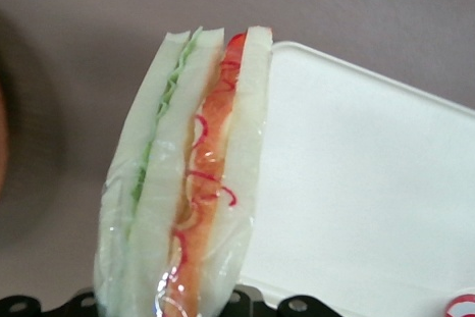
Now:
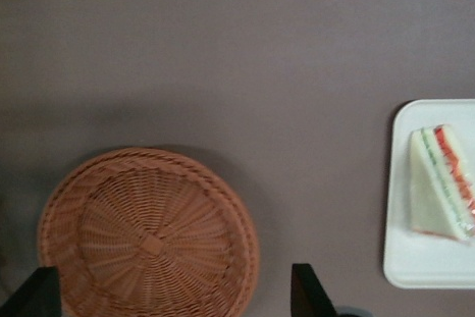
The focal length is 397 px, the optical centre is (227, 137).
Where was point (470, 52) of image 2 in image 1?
[381, 10]
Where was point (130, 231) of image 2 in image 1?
out of view
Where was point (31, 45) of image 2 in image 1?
out of view
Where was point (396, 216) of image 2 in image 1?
hidden
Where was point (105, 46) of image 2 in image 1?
out of view
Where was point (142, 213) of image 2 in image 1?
out of view
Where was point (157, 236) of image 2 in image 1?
out of view
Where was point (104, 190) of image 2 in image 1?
out of view
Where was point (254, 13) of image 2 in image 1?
out of view
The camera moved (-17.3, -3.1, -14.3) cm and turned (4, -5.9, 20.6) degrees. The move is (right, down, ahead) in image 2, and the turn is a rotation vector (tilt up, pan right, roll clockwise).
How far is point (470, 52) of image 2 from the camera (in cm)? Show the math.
In image 1: (381, 10)
Lens distortion: small
With the camera's turn undone = (381, 10) rotated by (-4, 5.9, -20.6) degrees = (373, -19)
Disparity in x = 373 - 470 = -97 px
Pixels from centre = 373 - 227 = 146 px
Depth = (focal length * move right - pixels from centre * move ahead) / disparity = (397 * (-17.3) - 146 * (-14.3)) / (-97) = (-6868.1 - (-2087.8)) / (-97) = -4780.3 / (-97) = 49.3 cm
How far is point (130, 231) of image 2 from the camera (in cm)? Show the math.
In image 1: out of view, so can't triangulate
Estimated depth ≈ 55.2 cm
